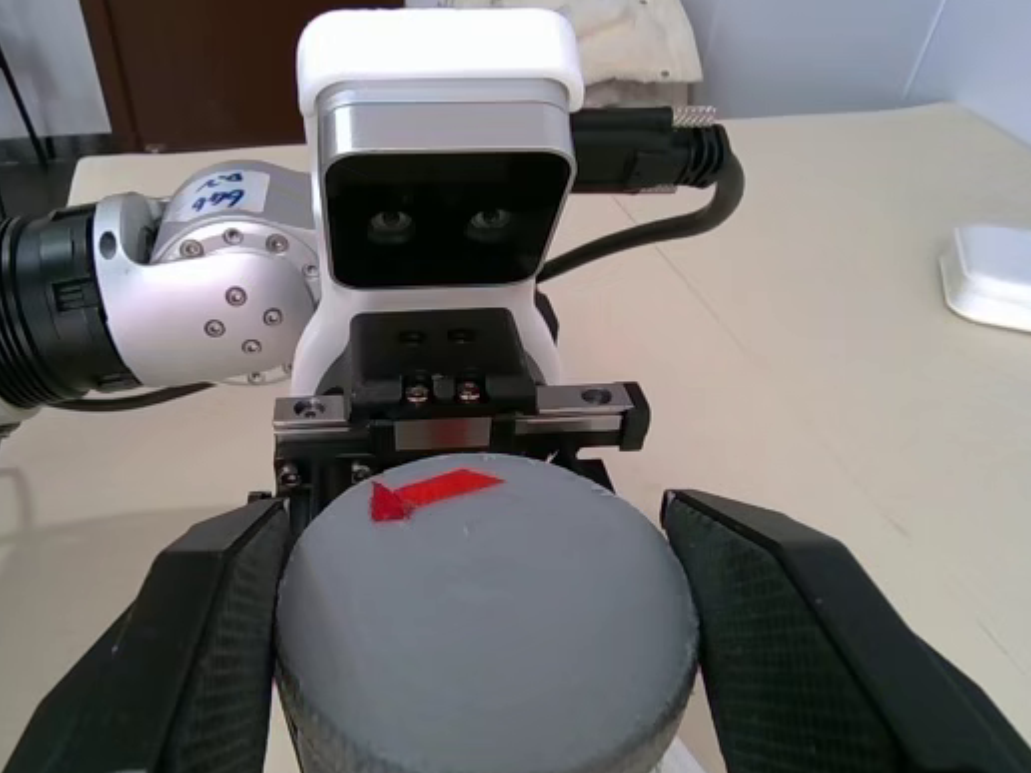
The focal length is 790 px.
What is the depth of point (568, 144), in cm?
13.3
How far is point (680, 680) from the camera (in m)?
0.083
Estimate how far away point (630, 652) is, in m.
0.084
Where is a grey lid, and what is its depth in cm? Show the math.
Position in the image: (492, 650)
Endpoints: (280, 643), (696, 643)
Span in the image = 696 - 280 = 416 px
Actual span: about 4.6 cm
Distance = focal length * actual span / span in the image = 790 * 4.6 / 416 = 8.7 cm
